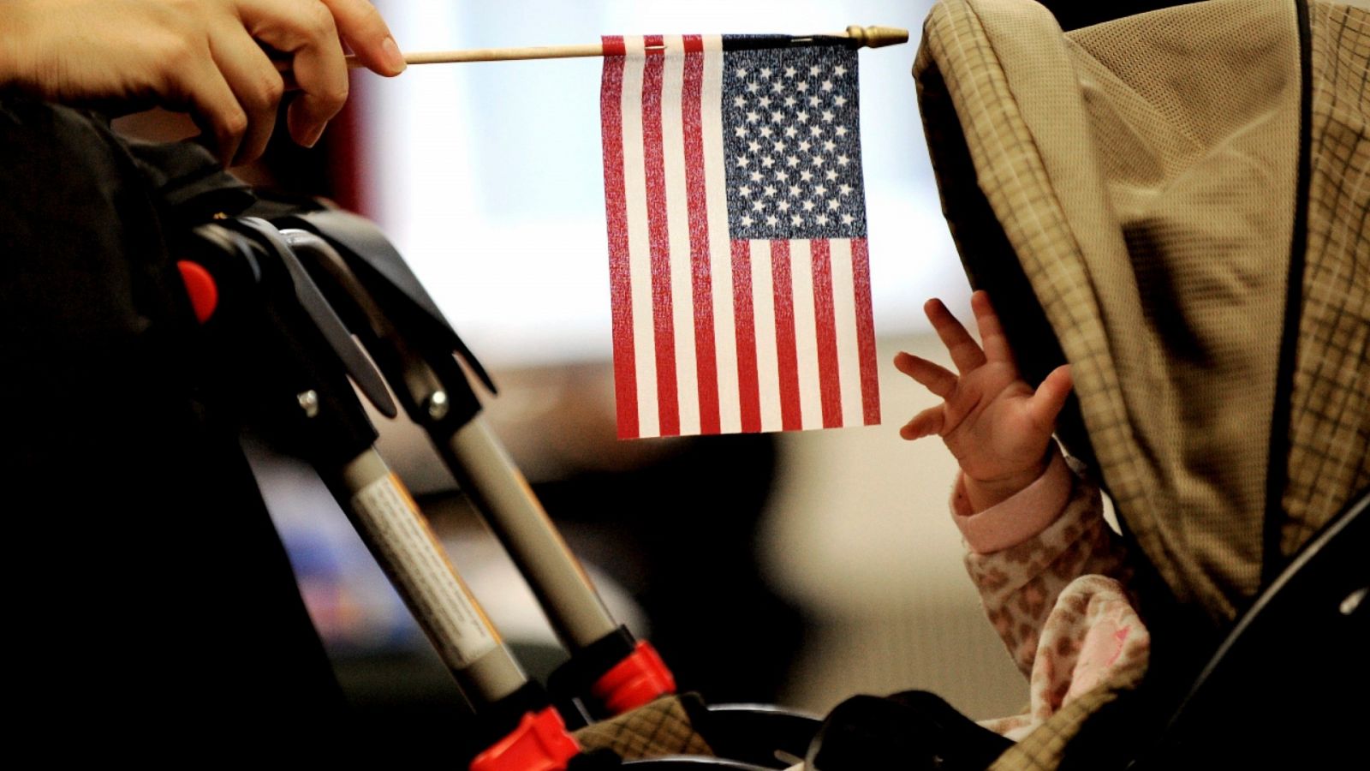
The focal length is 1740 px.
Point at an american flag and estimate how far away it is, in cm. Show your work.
Position in the image: (737, 236)
Opposite edges: (718, 36), (753, 431)
Size in pixels = √((753 − 718)² + (431 − 36)²) = 397 px
True size ≈ 15.3 cm
Distance = focal length × true size / size in pixels = 1740 × 15.3 / 397 = 67.1 cm
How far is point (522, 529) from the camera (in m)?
0.615
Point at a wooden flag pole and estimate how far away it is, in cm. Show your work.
Position in the image: (598, 50)
Opposite edges: (347, 58), (906, 33)
Size in pixels = √((906 − 347)² + (58 − 33)²) = 560 px
True size ≈ 21.1 cm
Distance = focal length × true size / size in pixels = 1740 × 21.1 / 560 = 65.6 cm
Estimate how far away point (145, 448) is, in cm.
50.7
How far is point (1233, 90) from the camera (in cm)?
61.0
